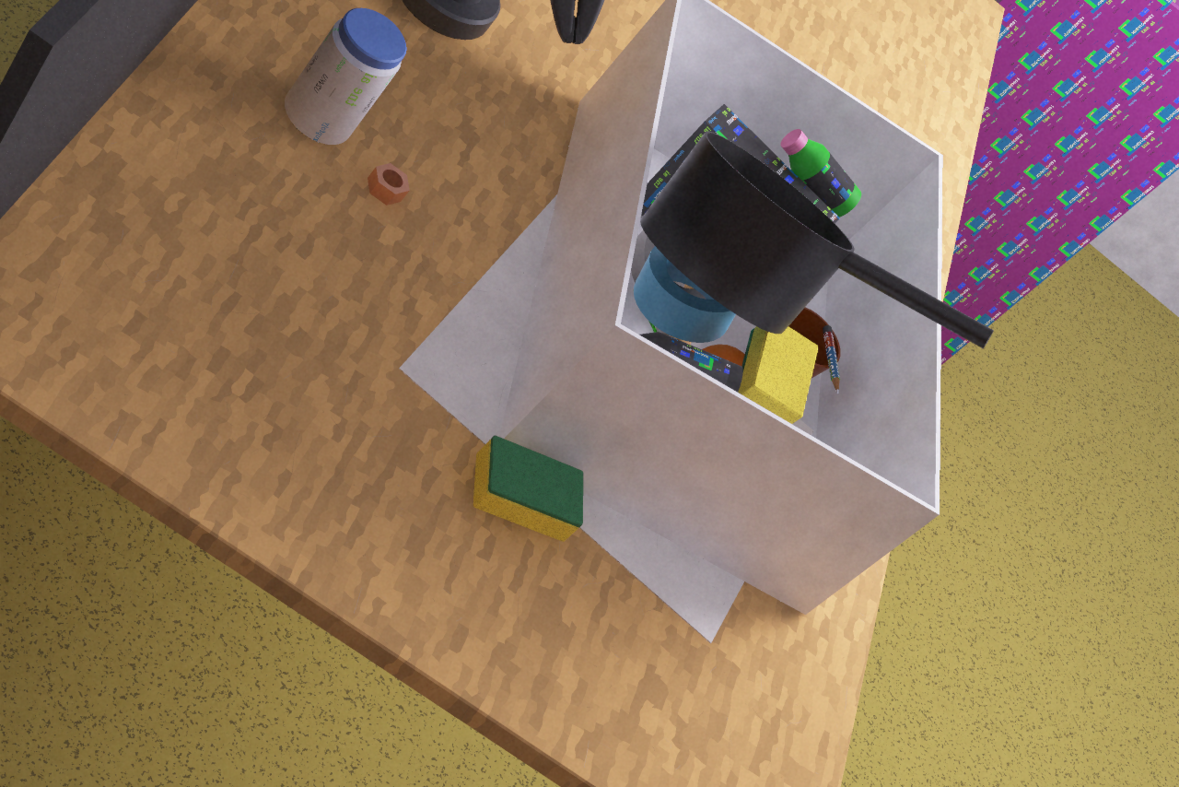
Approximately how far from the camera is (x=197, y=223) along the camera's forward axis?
1.859 m

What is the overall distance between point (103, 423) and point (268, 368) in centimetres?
19.6

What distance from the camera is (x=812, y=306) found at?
7.782ft

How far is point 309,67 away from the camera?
1.984 m

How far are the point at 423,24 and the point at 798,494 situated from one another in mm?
766

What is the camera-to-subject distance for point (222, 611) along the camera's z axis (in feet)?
9.092

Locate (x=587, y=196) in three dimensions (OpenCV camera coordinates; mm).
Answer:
(-3, -220, 2090)

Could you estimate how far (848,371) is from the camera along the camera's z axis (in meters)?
2.235

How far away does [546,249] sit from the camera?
6.988 feet

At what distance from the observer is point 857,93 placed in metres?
2.750

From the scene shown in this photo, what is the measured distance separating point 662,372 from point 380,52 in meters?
0.460

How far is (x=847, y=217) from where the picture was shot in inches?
94.61

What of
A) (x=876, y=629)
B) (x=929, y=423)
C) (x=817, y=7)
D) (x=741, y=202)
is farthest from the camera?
(x=876, y=629)

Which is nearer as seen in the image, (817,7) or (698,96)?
(698,96)

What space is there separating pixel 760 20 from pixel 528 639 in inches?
48.59

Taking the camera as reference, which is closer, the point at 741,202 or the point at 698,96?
the point at 741,202

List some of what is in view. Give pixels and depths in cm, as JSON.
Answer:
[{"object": "bottle", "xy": [821, 172], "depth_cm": 220.7}, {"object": "nut", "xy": [388, 183], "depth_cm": 205.3}]

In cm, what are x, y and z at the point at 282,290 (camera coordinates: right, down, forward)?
(-30.8, -10.3, 187.3)
